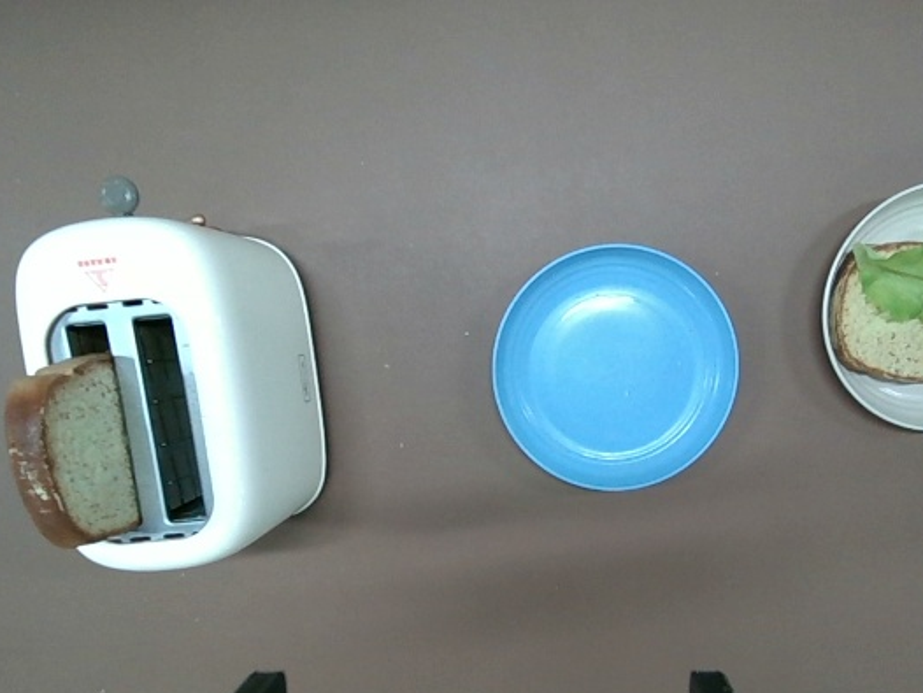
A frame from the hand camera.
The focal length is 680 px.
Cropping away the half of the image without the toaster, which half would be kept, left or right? left
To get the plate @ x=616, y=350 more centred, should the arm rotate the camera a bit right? yes
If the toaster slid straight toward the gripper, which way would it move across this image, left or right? right
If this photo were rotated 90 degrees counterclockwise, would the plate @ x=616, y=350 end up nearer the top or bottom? top
